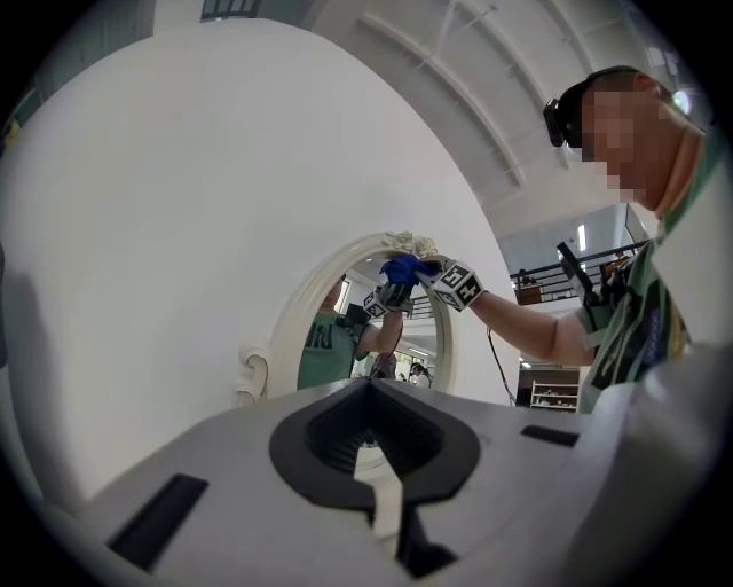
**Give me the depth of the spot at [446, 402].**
~7 centimeters

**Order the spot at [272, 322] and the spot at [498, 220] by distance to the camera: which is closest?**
The spot at [272, 322]

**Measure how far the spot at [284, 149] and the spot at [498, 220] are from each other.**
~574 centimeters

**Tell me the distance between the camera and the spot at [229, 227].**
~26 centimeters

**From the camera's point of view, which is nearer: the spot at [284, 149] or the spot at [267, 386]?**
The spot at [267, 386]

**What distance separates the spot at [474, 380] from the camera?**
~61 centimeters

